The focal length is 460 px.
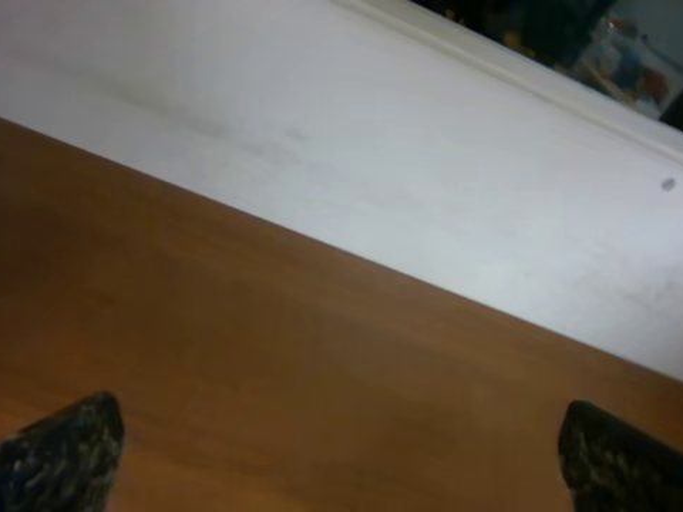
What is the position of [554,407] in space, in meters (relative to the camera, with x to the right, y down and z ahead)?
(0.341, 0.243, 0.729)

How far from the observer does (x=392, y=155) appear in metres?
0.689

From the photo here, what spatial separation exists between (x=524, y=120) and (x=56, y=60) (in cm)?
66.5

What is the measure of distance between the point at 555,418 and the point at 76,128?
877mm

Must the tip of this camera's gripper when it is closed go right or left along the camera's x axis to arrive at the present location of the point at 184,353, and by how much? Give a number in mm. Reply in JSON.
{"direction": "left", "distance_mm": 191}

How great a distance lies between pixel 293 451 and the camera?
52.5cm

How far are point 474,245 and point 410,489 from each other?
0.399 metres

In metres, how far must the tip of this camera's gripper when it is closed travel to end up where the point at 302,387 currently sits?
0.513

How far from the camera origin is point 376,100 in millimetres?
639

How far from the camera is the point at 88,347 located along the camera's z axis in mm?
524

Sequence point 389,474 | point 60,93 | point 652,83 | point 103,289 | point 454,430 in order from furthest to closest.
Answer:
1. point 652,83
2. point 60,93
3. point 454,430
4. point 103,289
5. point 389,474

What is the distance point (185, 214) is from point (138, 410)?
332 millimetres

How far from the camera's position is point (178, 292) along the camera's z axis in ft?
2.042

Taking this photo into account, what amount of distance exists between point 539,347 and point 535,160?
35.1cm

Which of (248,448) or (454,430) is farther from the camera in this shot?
(454,430)

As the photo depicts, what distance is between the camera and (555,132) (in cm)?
63.6

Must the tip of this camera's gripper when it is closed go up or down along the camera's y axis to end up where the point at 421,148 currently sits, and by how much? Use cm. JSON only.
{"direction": "up", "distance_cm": 19.1}

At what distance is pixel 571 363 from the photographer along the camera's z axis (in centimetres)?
82.6

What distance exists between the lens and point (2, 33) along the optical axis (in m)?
0.645

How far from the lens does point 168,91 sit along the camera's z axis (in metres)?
0.670

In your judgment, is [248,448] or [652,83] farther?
[652,83]

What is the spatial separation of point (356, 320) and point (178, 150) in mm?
384

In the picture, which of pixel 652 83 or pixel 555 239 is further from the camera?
pixel 652 83

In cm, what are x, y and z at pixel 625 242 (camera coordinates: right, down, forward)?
(45.9, -2.2, 73.2)

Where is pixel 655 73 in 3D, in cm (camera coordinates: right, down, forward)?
(90.9, -52.9, 130.5)

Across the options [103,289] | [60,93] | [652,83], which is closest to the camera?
[103,289]

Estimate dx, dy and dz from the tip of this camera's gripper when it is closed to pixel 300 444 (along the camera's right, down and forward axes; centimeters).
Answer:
(-4.8, 18.5, 44.0)
